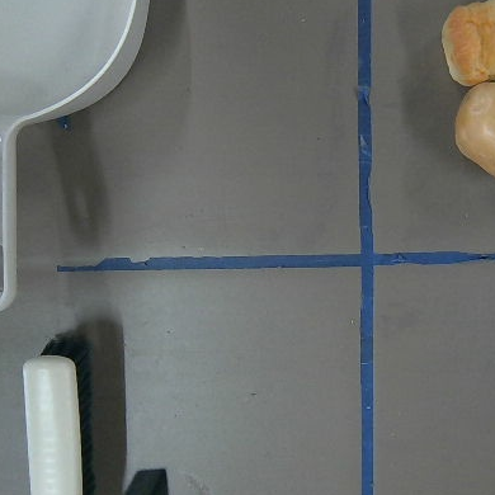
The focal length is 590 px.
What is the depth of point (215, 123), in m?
0.46
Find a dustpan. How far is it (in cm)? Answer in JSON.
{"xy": [5, 47], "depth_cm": 45.9}
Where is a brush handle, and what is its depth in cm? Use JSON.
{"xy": [50, 375], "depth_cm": 43.1}
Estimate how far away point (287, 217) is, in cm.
46.9
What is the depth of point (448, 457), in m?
0.49
